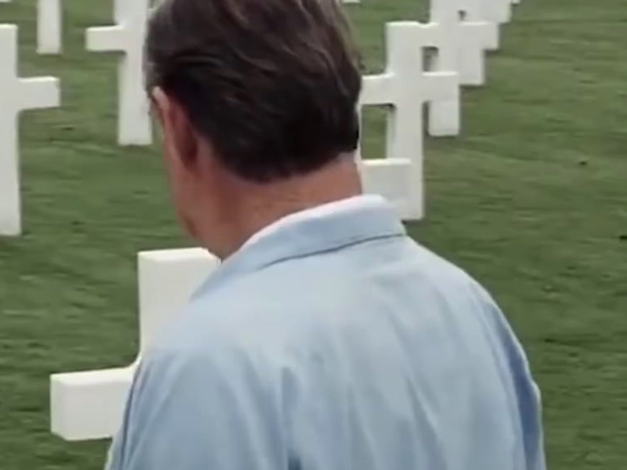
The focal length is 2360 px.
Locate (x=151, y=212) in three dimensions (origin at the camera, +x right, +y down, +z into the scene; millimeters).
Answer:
(-581, -81, 8417)

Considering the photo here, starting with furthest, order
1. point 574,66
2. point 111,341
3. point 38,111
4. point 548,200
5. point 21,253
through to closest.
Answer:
1. point 574,66
2. point 38,111
3. point 548,200
4. point 21,253
5. point 111,341

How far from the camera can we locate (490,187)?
30.3ft

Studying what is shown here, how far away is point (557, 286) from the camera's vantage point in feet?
23.9

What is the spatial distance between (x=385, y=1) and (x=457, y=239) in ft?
34.5

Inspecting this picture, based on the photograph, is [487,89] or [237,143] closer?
[237,143]

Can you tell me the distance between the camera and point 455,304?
6.80 feet

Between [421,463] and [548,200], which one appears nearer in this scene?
[421,463]

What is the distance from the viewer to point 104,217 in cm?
831

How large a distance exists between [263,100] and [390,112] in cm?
652

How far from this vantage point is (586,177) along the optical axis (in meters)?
9.56

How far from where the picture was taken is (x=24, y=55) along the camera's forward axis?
13.7 metres

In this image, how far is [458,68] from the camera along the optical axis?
34.3ft

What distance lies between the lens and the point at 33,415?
5570 millimetres

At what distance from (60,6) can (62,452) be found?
35.3ft

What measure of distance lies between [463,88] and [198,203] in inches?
410

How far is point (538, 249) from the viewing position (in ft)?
25.9

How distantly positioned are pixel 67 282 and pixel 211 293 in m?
5.24

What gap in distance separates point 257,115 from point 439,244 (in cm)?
608

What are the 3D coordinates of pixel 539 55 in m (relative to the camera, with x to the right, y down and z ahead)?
(1.38, -1.10, 14.51)

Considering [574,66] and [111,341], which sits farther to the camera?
[574,66]

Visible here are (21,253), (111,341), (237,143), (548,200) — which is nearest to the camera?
(237,143)

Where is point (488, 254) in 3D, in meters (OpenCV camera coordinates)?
(0.57, 0.06, 7.80)
